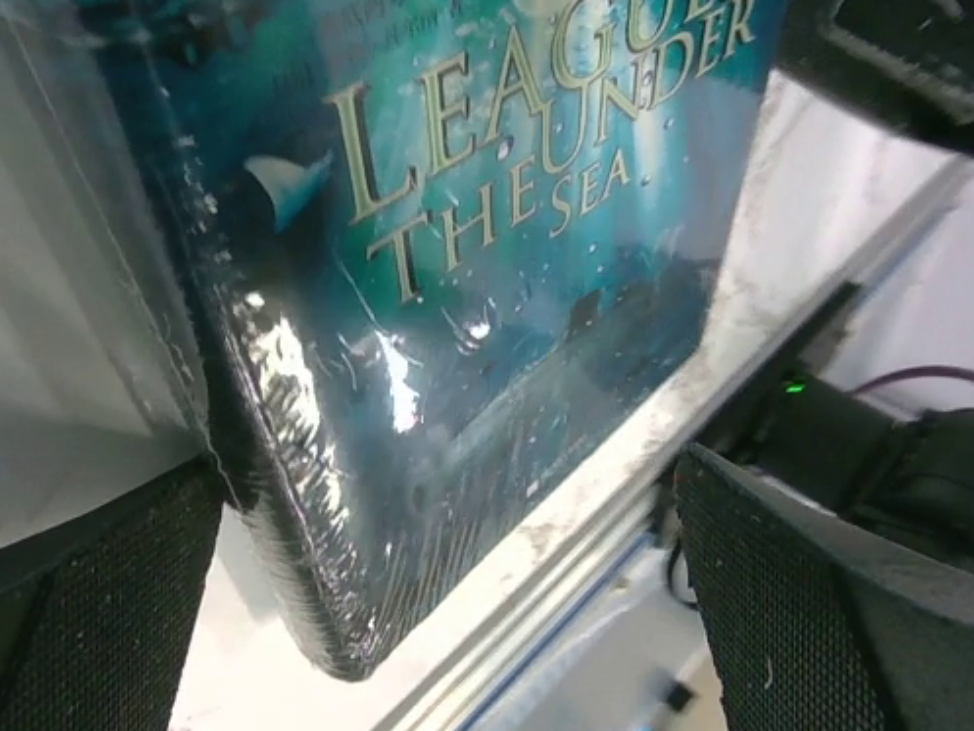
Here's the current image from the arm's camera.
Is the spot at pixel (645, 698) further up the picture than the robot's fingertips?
no
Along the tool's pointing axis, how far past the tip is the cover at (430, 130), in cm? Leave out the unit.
1.1
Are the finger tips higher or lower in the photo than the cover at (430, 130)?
lower
